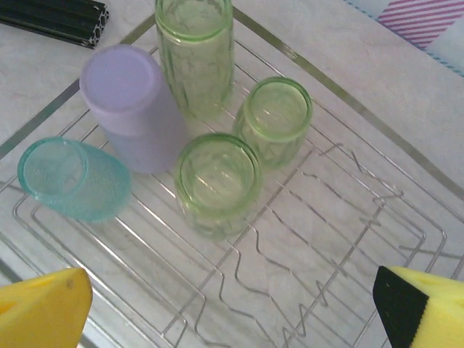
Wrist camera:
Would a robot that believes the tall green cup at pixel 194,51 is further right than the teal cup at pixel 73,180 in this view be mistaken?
No.
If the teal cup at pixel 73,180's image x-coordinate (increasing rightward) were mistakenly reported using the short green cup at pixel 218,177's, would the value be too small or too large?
Too large.
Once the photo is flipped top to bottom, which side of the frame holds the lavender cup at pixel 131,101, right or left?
Left.
